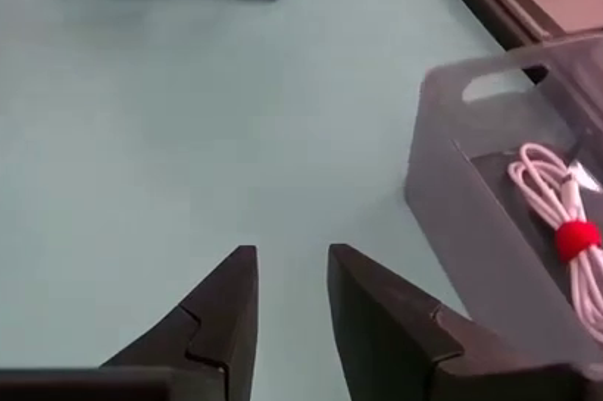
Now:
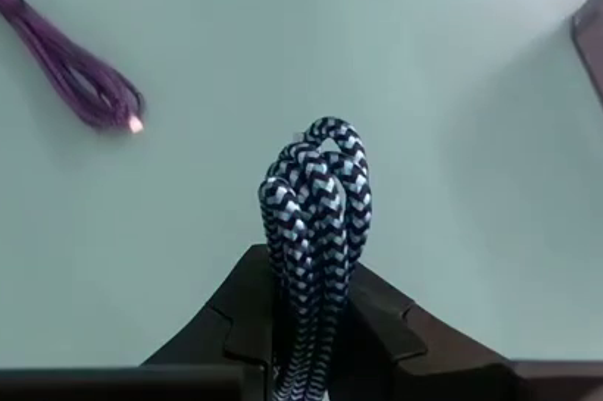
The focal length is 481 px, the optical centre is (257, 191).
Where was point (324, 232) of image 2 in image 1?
moved
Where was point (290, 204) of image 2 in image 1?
moved
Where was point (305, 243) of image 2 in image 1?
moved
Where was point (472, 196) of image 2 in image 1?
[290, 371]
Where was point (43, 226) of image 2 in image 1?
out of view
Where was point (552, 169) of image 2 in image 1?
hidden
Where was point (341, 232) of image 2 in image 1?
moved
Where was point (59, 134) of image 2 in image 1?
out of view
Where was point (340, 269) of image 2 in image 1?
on the gripper
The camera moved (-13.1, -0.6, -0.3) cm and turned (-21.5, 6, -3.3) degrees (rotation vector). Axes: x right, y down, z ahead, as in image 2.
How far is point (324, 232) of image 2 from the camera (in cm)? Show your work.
Same point in image 1: it moved, so can't triangulate
Depth by eye ≈ 8.1 cm
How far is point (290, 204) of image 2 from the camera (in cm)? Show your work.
Same point in image 1: it moved, so can't triangulate
Depth by eye ≈ 8.0 cm
